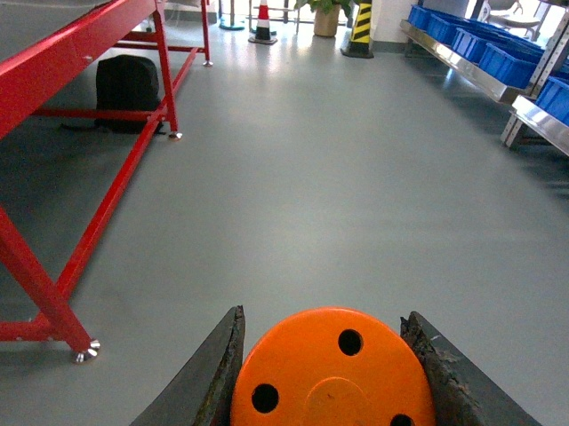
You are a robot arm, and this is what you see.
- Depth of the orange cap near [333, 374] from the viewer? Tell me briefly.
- About 0.08 m.
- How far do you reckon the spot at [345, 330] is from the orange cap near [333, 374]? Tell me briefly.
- That's roughly 0.01 m.
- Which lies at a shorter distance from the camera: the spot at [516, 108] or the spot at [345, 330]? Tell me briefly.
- The spot at [345, 330] is closer.
